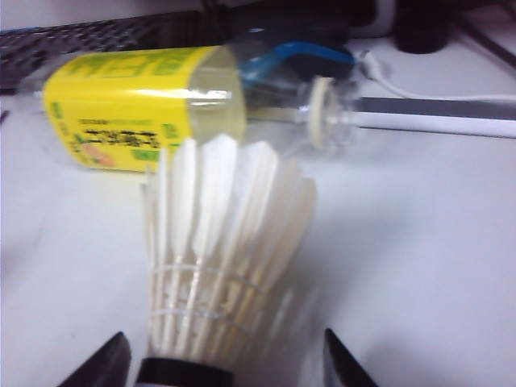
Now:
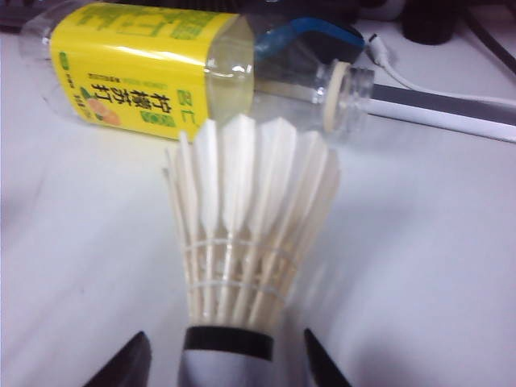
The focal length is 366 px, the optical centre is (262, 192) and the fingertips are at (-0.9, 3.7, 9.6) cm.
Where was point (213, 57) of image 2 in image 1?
[193, 88]
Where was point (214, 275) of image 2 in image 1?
[178, 302]
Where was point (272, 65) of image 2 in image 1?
[261, 92]
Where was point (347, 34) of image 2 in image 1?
[334, 53]
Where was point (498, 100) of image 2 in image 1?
[500, 97]
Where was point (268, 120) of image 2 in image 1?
[248, 143]
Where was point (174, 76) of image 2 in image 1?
[159, 112]
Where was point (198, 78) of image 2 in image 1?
[181, 111]
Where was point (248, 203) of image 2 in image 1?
[221, 227]
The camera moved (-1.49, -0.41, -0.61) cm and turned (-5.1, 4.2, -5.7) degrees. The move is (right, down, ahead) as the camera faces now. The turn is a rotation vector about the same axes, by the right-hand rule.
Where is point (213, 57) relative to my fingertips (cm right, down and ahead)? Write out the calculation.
Match in image 1: (193, 88)
Lens distortion: small
With the camera's turn undone = (193, 88) rotated by (5.1, -4.2, 5.7) degrees = (175, 42)
Shift in x = 175 - 213 = -38 px
Pixels from centre = 175 - 262 = -87 px
Depth = (focal length · move right - pixels from centre · move ahead) / shift = (366 · (-1.49) - (-87) · (-0.61)) / (-38) = (-545.34 - 53.07) / (-38) = -598.41 / (-38) = 15.7 cm
Right of the camera = (x - centre x) · depth / focal length = (213 - 262) · 15.7 / 366 = -2.1 cm
Down from the camera = (y - centre y) · depth / focal length = (57 - 192) · 15.7 / 366 = -5.8 cm
Offset = (right, down, depth) - fingertips = (-2.1, -5.8, 15.7) - (-0.9, 3.7, 9.6) = (-1.2, -9.5, 6.1) cm
Would the fingertips close on that exact spot? no
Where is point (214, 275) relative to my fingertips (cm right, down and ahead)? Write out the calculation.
Match in image 1: (178, 302)
Lens distortion: small
With the camera's turn undone = (178, 302) rotated by (5.1, -4.2, 5.7) degrees = (142, 259)
Shift in x = 142 - 214 = -72 px
Pixels from centre = 142 - 262 = -120 px
Depth = (focal length · move right - pixels from centre · move ahead) / shift = (366 · (-1.49) - (-120) · (-0.61)) / (-72) = (-545.34 - 73.2) / (-72) = -618.54 / (-72) = 8.6 cm
Right of the camera = (x - centre x) · depth / focal length = (214 - 262) · 8.6 / 366 = -1.1 cm
Down from the camera = (y - centre y) · depth / focal length = (275 - 192) · 8.6 / 366 = 2.0 cm
Offset = (right, down, depth) - fingertips = (-1.1, 2.0, 8.6) - (-0.9, 3.7, 9.6) = (-0.2, -1.7, -1.0) cm
Would the fingertips close on that exact spot? no
